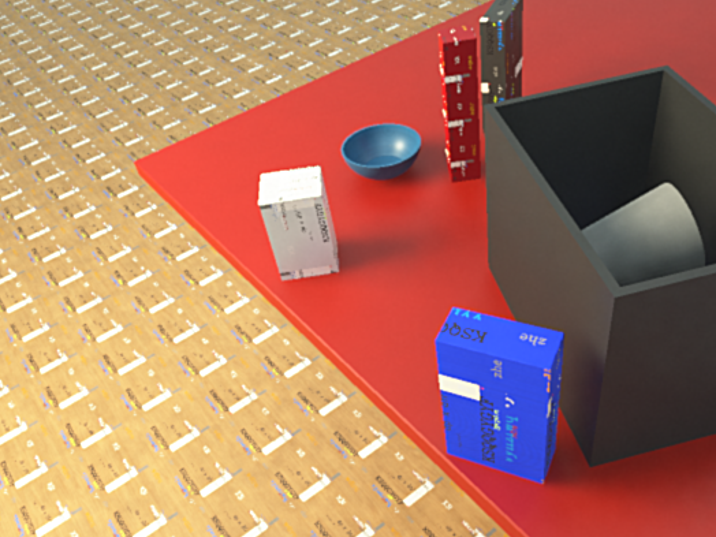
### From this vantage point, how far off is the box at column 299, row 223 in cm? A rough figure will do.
The box at column 299, row 223 sits about 84 cm away.

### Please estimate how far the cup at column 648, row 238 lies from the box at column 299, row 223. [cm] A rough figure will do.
About 40 cm, straight-line.

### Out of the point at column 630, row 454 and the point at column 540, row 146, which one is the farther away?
Farther: the point at column 540, row 146

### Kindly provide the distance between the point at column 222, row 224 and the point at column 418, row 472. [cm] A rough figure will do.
The distance is about 76 cm.

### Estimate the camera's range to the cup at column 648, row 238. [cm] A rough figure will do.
I'd say 60 cm.

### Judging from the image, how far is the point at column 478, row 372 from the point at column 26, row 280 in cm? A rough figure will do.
Around 198 cm.

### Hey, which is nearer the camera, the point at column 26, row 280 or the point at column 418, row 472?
Going with the point at column 418, row 472.

